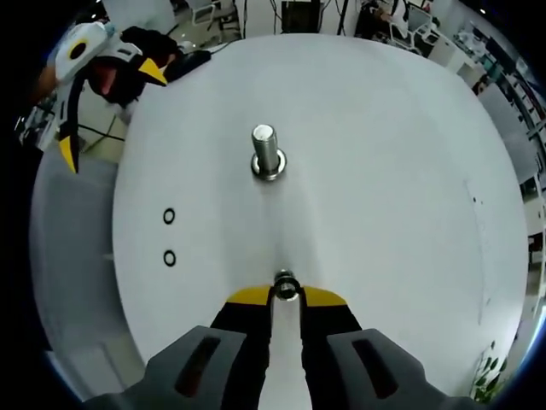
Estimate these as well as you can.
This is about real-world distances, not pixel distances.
Find the distance between the spot at pixel (182, 153) and the spot at pixel (423, 122).
Answer: 37.9 centimeters
closer to camera: the spot at pixel (221, 296) or the spot at pixel (182, 153)?
Answer: The spot at pixel (221, 296)
Estimate how far from the lens the spot at pixel (415, 148) is.
Answer: 19.5 centimeters
